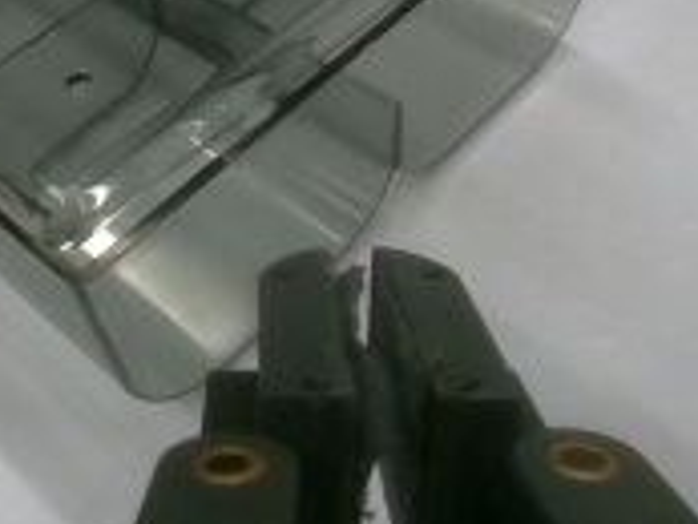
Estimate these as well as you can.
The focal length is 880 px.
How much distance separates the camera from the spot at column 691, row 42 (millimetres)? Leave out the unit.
187

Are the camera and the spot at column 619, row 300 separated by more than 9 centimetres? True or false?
True.

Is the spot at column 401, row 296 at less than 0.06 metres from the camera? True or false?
False.

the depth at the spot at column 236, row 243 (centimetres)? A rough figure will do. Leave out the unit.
12

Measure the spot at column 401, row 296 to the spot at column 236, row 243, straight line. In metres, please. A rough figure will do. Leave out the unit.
0.04

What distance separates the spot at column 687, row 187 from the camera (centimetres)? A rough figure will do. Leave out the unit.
17

